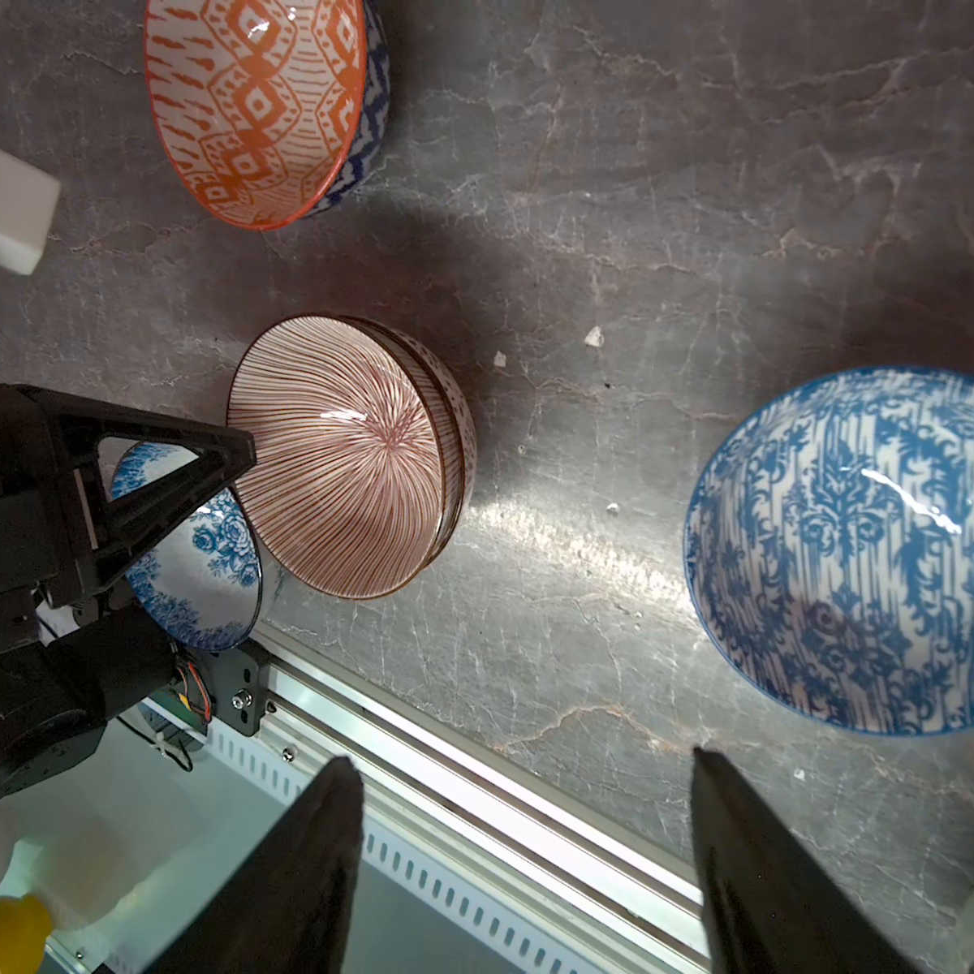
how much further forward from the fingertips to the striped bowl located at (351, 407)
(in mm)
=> 189 mm
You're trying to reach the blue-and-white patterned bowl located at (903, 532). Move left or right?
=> right
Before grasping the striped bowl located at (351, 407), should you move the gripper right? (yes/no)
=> no
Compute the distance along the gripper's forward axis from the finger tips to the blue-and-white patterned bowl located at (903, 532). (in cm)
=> 11.9 cm
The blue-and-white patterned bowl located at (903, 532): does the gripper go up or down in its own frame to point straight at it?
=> down
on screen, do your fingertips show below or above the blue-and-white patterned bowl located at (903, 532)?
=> below
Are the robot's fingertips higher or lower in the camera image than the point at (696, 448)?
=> lower
